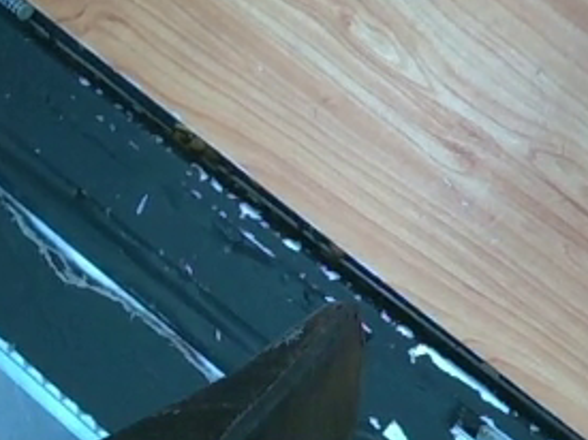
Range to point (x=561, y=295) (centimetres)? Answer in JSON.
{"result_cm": 32.4}
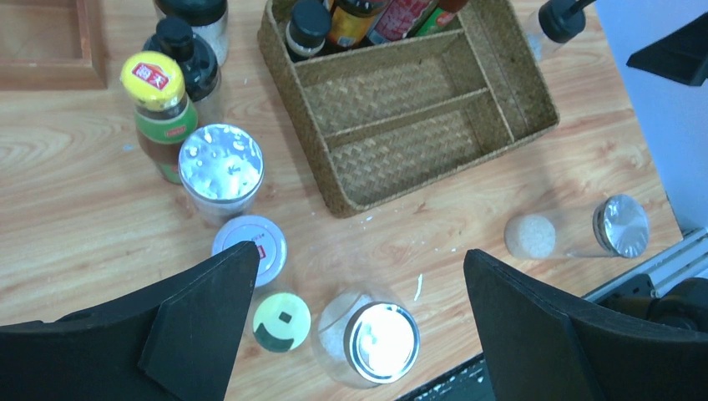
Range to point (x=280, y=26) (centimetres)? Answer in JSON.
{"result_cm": 43.5}
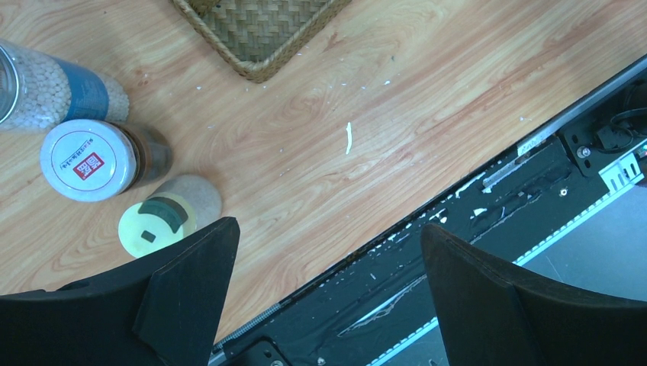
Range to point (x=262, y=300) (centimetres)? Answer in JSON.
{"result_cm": 37.0}
